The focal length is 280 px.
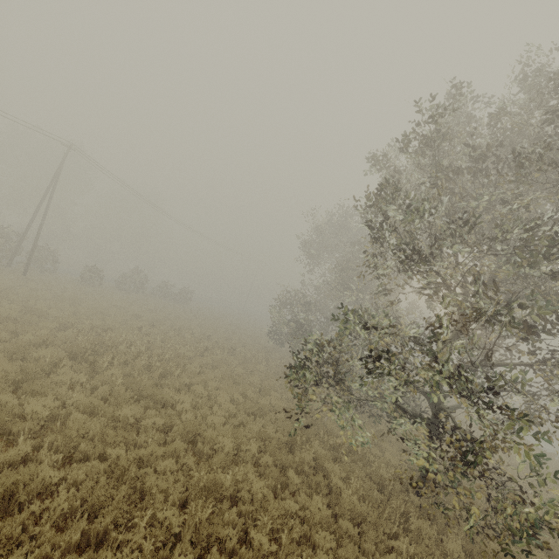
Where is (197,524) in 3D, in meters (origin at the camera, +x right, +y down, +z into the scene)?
(-1.51, 4.52, 5.15)

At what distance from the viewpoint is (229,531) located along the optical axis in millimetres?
5672

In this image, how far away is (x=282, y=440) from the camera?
9.58m

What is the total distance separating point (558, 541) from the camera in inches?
363

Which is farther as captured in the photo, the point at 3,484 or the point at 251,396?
the point at 251,396

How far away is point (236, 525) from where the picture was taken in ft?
19.2

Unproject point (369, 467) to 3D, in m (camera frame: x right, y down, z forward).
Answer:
(3.18, 6.68, 9.91)

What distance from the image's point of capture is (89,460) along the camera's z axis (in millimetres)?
6430

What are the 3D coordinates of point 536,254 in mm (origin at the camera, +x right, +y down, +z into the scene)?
(5274, -510, 5730)

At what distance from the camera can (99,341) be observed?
40.3 feet

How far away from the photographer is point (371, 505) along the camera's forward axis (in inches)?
289

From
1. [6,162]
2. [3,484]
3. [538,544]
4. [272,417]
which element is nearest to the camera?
[3,484]

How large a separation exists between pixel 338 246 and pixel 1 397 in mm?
20961

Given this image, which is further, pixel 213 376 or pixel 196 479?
pixel 213 376

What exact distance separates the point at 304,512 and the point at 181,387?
270 inches

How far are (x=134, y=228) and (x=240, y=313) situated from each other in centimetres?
2694

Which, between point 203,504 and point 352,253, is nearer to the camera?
point 203,504

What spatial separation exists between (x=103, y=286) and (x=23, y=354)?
1028 inches

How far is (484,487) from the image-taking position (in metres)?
5.81

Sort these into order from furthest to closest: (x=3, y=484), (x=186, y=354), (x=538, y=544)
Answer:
(x=186, y=354)
(x=538, y=544)
(x=3, y=484)
